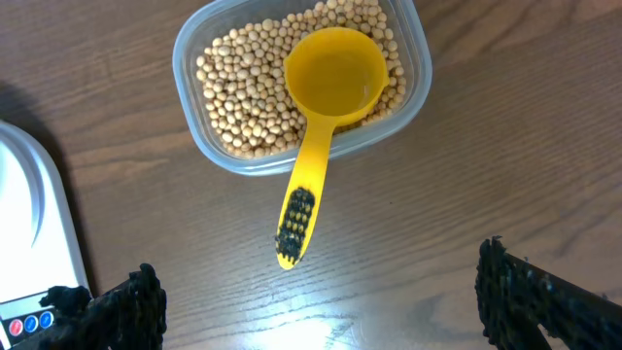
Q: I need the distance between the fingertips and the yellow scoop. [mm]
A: 164 mm
